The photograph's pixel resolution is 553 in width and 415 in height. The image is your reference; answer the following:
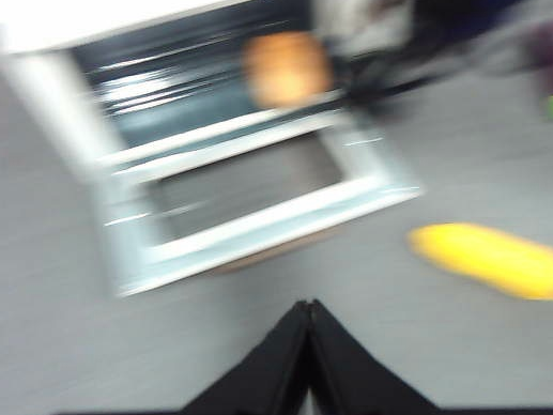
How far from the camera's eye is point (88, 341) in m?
0.478

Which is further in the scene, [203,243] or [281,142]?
[281,142]

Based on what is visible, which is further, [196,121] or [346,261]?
[196,121]

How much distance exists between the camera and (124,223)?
548 millimetres

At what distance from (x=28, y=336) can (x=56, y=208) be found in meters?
0.151

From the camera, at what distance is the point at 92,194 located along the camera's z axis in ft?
1.900

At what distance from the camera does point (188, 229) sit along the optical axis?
0.537 meters

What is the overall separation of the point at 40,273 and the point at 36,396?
0.423 feet

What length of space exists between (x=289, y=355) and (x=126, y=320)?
0.424 meters

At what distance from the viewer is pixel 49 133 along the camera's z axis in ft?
2.100

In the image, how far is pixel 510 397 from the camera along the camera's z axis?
404 millimetres

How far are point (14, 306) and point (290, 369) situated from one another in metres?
0.499

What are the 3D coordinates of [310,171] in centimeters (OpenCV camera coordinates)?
(4.0, -4.2, 56.5)

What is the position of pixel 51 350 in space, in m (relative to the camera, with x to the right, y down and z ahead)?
(-0.213, 0.137, 0.478)

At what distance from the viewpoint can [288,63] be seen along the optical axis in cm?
50.7

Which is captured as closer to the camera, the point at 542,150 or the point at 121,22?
the point at 121,22

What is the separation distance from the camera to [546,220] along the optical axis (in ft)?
1.625

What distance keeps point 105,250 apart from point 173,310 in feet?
0.357

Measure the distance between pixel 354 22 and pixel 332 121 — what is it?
13.3cm

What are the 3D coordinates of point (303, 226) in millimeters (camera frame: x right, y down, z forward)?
(26, 18, 470)

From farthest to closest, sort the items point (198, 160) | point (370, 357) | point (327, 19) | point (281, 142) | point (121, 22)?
point (281, 142) > point (198, 160) > point (327, 19) > point (121, 22) > point (370, 357)

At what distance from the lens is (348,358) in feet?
0.309

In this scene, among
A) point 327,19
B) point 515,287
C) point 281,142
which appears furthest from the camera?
point 281,142
